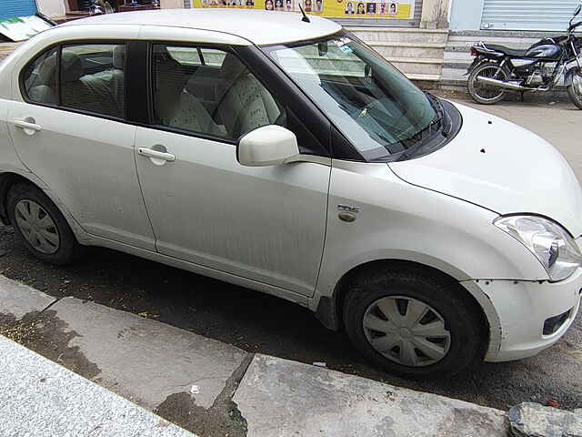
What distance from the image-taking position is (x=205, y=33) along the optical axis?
8.48 feet

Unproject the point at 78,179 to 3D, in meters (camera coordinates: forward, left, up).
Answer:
(3.02, 1.31, 0.24)

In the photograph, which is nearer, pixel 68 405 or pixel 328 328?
pixel 68 405

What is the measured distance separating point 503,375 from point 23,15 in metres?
14.8

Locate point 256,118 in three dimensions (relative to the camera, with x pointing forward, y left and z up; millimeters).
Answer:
(2562, 178, 520)

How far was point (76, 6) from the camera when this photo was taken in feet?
46.6

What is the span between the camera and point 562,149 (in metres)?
5.85

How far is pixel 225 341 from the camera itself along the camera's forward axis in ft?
9.43

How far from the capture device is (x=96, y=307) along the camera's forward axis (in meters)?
3.10

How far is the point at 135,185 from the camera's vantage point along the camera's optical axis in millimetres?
2809

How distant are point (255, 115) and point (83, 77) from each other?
122 cm

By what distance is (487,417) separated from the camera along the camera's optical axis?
2176mm

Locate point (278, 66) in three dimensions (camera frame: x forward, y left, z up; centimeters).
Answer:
(244, 6, 75)

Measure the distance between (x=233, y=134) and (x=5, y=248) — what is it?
248cm

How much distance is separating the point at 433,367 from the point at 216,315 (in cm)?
136

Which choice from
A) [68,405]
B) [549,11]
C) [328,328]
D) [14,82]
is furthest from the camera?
[549,11]

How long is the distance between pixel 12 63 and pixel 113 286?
1.59 meters

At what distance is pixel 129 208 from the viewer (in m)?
2.93

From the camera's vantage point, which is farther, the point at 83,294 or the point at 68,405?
the point at 83,294

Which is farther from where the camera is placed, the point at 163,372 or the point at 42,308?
the point at 42,308

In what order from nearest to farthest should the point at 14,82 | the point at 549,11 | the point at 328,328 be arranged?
the point at 328,328, the point at 14,82, the point at 549,11

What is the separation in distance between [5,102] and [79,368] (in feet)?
5.89

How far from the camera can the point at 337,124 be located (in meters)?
2.37
